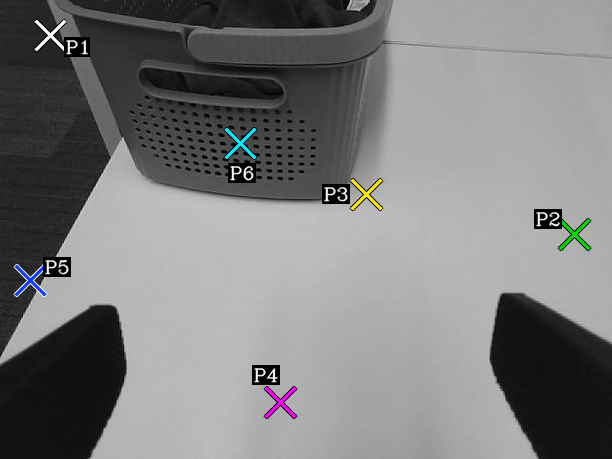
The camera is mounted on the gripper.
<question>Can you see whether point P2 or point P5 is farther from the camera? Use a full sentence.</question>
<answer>In this photo, of point P2 and point P5, the more distant one is point P5.</answer>
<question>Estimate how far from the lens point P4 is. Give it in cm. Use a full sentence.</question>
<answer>From where the picture was taken, point P4 is about 35.4cm away.</answer>
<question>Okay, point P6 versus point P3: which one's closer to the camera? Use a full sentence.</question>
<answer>Between point P3 and point P6, the nearer to the camera turns out to be point P6.</answer>
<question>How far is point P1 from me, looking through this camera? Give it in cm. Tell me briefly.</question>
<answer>The scene depth at point P1 is 205.6cm.</answer>
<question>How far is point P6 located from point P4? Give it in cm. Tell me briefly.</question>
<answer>From point P6 to point P4 it is 21.8cm.</answer>
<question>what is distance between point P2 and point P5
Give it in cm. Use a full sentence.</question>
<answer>As the crow flies, point P2 to point P5 is 125.7cm.</answer>
